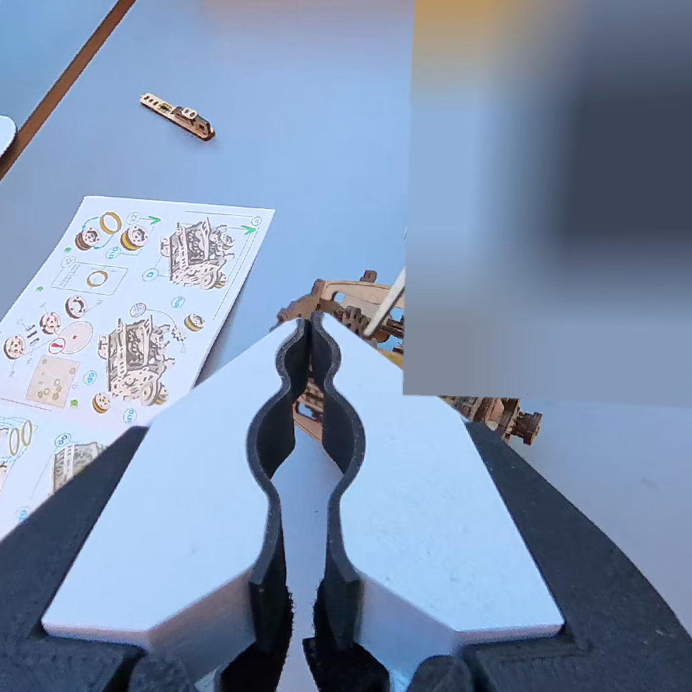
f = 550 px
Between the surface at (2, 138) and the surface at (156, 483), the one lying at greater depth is the surface at (2, 138).
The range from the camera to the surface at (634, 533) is 21.0 cm.
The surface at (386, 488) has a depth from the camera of 8.2 cm.
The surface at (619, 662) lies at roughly 6.1 cm from the camera.
